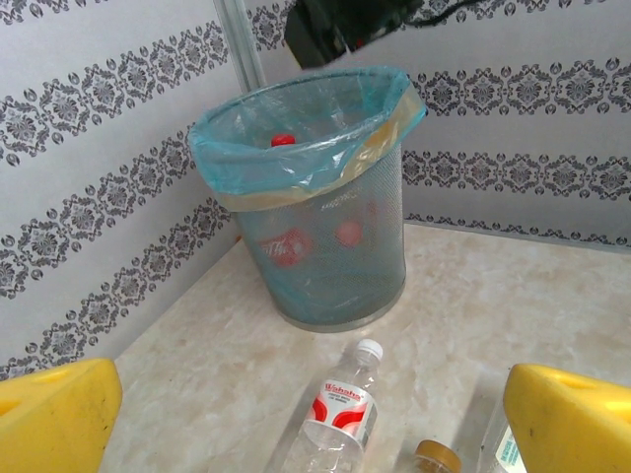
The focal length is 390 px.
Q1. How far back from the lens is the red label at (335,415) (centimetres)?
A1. 37 cm or so.

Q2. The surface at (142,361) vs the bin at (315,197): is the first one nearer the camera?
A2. No.

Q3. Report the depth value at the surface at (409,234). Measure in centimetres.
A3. About 67 cm from the camera.

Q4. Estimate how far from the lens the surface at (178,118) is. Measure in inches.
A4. I'd estimate 25 in.

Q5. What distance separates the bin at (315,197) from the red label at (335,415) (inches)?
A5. My estimate is 8 in.

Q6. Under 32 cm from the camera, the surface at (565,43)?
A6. No.

